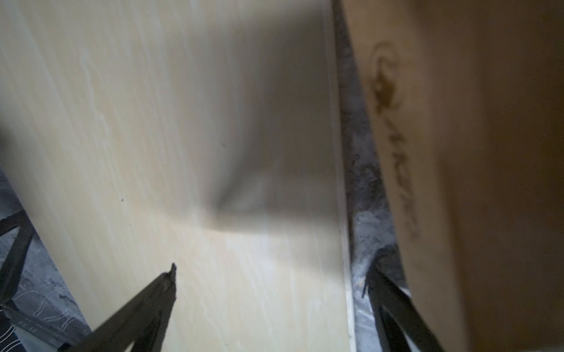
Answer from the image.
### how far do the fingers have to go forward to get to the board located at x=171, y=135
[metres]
0.048 m

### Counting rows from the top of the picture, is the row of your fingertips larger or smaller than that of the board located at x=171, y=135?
Larger

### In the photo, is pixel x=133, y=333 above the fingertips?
No

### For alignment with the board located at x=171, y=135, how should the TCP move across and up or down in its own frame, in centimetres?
Left 6.0 cm, up 5.5 cm

